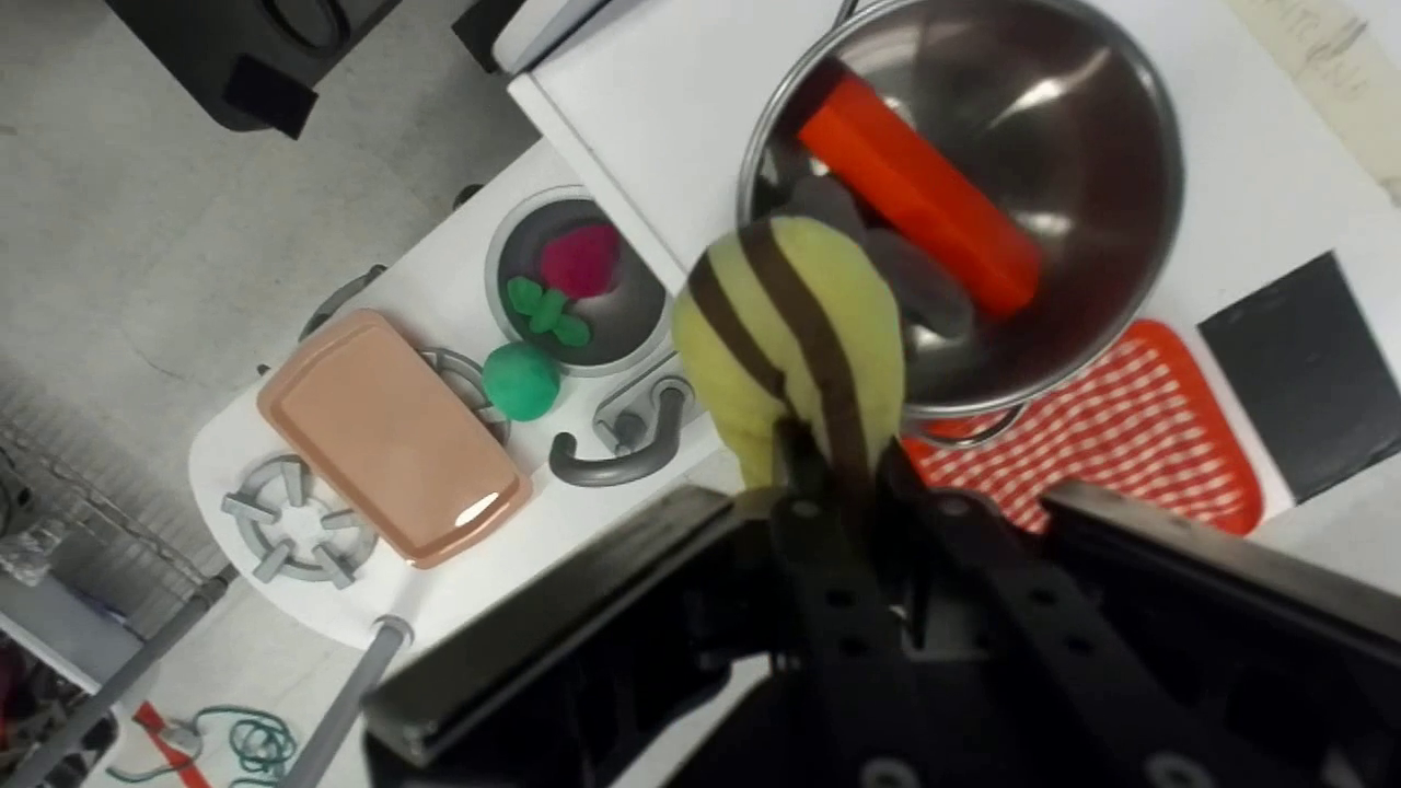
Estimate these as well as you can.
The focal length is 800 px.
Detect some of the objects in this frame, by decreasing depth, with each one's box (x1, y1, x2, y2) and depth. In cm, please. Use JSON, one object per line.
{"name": "pink plush radish", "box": [541, 223, 621, 300], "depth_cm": 68.6}
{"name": "green ball", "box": [483, 341, 560, 421], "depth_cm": 64.9}
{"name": "black square", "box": [222, 55, 317, 140], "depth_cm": 39.0}
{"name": "black square", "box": [1199, 253, 1401, 502], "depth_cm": 28.8}
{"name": "metal pot", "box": [738, 0, 1184, 445], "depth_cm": 24.4}
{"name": "red block", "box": [798, 71, 1041, 318], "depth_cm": 24.1}

